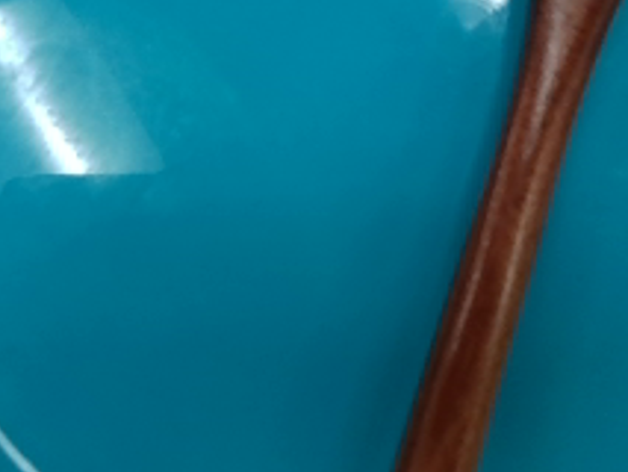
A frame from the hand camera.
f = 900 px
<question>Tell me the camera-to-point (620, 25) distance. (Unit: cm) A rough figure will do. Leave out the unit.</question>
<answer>12</answer>
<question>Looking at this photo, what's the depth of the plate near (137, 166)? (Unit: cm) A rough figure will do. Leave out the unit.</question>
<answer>12</answer>
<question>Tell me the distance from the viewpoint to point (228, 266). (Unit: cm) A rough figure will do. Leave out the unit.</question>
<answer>12</answer>
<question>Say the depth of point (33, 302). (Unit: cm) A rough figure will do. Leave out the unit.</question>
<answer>12</answer>
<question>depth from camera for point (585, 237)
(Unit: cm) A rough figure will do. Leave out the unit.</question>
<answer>12</answer>
